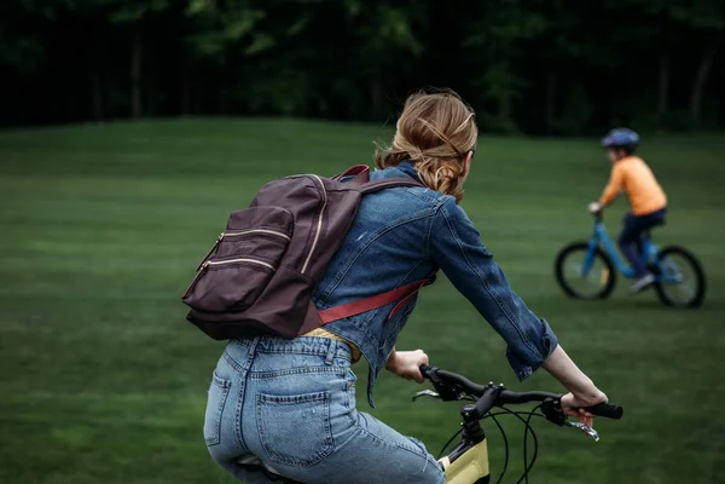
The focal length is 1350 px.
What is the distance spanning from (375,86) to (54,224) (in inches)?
1498

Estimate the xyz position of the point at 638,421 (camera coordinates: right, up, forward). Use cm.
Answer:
(172, -112, 844)

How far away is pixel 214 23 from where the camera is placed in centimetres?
5681

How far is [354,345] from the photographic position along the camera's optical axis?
3.04 meters

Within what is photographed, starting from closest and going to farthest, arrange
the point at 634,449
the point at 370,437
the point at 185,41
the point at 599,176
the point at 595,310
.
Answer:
the point at 370,437 → the point at 634,449 → the point at 595,310 → the point at 599,176 → the point at 185,41

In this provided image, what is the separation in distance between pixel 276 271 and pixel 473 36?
5576 centimetres

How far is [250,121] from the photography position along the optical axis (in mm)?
46094

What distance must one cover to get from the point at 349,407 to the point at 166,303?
11.2 metres

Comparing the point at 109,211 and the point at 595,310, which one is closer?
the point at 595,310

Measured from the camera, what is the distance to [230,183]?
108ft

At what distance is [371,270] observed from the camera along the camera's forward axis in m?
3.08

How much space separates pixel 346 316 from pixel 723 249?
61.7ft

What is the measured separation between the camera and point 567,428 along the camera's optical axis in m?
8.34

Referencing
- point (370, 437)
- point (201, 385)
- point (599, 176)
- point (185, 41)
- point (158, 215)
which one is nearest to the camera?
point (370, 437)

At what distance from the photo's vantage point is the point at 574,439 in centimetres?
805

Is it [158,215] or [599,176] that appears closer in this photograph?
[158,215]

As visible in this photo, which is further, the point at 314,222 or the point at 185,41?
the point at 185,41

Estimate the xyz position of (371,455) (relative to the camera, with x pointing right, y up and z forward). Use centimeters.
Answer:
(2, -47, 297)

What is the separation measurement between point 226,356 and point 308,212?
379 millimetres

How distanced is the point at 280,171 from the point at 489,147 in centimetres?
832

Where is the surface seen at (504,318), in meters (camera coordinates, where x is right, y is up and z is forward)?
(0.33, -0.18, 3.13)

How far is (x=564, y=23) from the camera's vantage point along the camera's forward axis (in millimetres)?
57719

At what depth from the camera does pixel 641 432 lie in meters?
8.13
